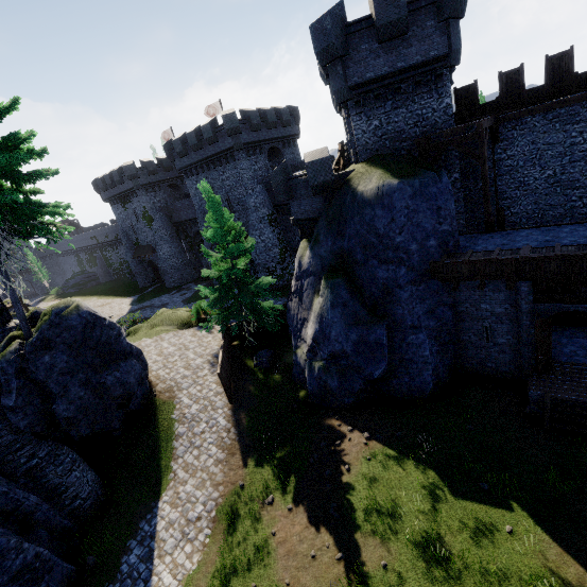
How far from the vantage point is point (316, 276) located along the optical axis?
60.8 ft

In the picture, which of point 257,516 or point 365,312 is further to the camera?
point 365,312

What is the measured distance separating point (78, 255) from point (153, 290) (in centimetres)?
3795

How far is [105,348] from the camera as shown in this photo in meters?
15.6

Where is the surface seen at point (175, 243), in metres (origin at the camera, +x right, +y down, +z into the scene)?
(-16.83, -7.12, 48.31)

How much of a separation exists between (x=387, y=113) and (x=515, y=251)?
9348mm

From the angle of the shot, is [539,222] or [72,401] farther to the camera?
[539,222]

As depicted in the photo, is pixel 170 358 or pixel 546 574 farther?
pixel 170 358

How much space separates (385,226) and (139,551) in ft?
54.4

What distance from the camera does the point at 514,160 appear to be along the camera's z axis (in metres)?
17.5

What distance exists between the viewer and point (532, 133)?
16.6 m

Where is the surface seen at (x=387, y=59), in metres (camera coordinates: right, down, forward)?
(4.49, -11.13, 16.11)

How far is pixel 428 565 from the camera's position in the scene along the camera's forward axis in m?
9.70

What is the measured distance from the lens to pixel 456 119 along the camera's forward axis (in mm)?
18913

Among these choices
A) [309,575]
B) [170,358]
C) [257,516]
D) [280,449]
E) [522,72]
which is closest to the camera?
[309,575]

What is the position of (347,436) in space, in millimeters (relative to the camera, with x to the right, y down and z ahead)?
(2354, 6259, 14900)

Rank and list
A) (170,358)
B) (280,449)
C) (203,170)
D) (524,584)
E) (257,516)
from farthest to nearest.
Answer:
1. (203,170)
2. (170,358)
3. (280,449)
4. (257,516)
5. (524,584)

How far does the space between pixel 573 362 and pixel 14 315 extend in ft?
190

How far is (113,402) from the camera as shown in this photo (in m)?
16.0

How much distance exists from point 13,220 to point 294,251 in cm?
2677

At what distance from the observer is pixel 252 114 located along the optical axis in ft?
107

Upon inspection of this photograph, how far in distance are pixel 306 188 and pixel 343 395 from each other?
1165 centimetres

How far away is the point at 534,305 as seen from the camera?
13.5m
